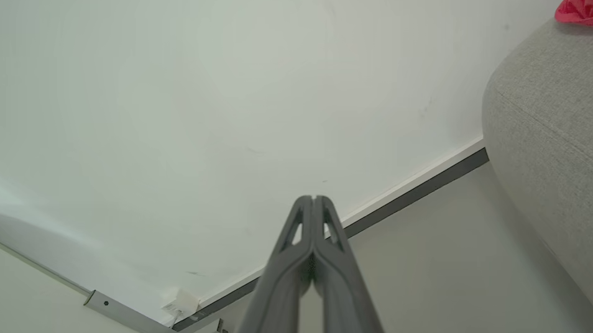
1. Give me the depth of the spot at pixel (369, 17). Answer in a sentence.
That's 55.4cm.
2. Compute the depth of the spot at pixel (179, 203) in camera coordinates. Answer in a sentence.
That's 82.2cm.
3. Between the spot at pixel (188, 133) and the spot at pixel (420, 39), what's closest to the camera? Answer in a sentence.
That would be the spot at pixel (420, 39).
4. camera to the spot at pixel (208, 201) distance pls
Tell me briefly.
Estimated at 81.0cm.
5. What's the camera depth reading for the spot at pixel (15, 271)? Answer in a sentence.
The depth is 74.1cm.
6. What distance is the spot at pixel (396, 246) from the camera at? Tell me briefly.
Around 71.4cm.
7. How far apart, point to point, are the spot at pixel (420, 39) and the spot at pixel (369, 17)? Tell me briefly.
Approximately 10.5cm.
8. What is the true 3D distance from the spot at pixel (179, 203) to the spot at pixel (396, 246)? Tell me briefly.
Best guess: 57.5cm.
